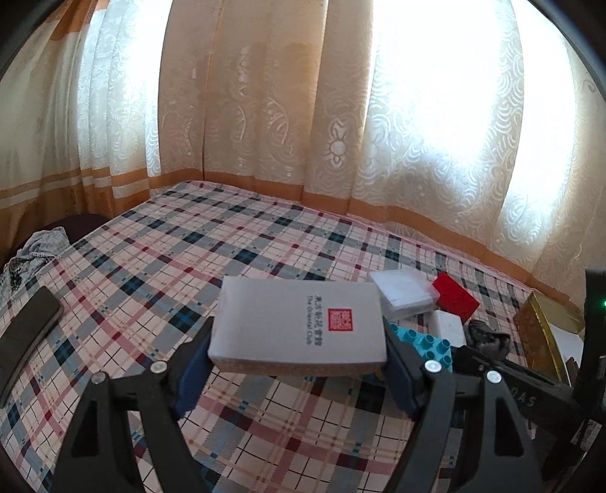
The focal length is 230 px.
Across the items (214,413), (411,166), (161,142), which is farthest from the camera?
(161,142)

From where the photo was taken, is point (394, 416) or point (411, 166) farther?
point (411, 166)

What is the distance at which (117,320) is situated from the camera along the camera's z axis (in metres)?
0.160

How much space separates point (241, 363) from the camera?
8.6 centimetres

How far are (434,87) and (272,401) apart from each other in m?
0.448

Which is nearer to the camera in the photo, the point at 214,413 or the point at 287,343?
the point at 287,343

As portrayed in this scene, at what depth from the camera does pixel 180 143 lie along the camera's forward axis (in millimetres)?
404

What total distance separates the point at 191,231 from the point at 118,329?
0.568 ft

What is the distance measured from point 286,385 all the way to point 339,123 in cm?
34.0

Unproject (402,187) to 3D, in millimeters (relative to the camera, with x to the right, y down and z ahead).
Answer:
(183, -124, 355)

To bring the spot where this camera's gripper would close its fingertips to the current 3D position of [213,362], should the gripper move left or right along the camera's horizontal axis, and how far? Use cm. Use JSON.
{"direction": "left", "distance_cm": 3.6}

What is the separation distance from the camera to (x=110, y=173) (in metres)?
0.438

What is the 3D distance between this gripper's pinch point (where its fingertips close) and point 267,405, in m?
0.067

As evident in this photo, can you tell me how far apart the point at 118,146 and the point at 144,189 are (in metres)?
0.150

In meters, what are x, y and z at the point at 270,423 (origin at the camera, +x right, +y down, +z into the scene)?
(-0.017, 0.106, 0.123)

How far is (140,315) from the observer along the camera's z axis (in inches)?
6.76

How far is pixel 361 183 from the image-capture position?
0.345 m

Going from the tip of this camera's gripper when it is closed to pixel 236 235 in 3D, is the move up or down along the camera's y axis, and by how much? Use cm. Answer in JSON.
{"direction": "up", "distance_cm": 6.6}

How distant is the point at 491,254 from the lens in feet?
1.048

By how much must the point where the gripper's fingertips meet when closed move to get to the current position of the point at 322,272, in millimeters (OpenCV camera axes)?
(29, -21, 130)

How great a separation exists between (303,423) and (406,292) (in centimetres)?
15.8

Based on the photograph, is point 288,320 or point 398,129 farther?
point 398,129

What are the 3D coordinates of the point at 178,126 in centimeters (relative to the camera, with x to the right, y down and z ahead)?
(-24.5, -27.6, 37.6)

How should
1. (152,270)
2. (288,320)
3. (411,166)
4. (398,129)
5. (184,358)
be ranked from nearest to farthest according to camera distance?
(184,358) < (288,320) < (152,270) < (398,129) < (411,166)

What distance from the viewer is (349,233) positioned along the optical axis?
34.3 cm

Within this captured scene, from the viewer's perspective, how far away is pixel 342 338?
9.2 cm

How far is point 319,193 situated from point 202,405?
353mm
